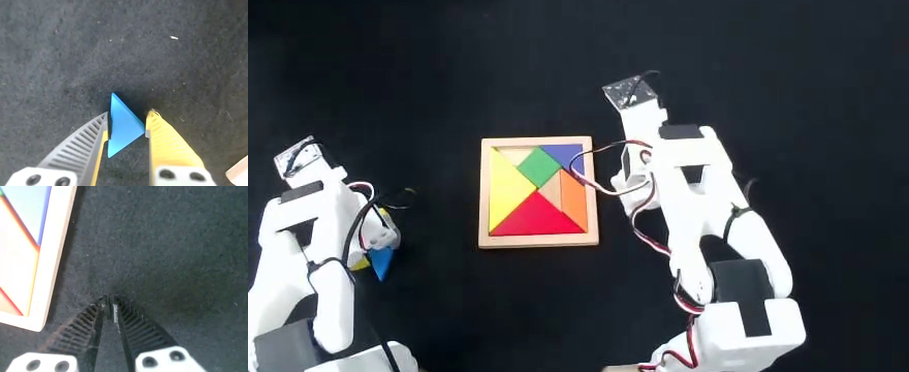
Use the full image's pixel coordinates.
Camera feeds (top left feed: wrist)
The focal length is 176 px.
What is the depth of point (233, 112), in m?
0.120
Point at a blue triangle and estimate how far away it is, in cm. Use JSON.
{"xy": [123, 124], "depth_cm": 11.0}
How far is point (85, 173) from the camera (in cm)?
7.6
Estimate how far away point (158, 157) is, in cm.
8.5
